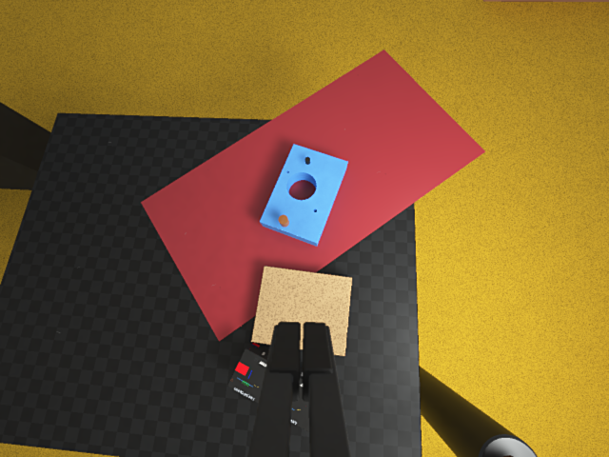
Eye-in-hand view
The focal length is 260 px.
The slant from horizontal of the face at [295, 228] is 1 deg.
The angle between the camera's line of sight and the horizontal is 76 deg.
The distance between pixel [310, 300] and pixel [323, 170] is 9 inches.
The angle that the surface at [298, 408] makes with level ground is 0 deg.
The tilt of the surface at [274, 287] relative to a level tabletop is 0 deg.
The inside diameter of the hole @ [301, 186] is 2 inches.
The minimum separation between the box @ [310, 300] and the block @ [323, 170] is 2 inches.
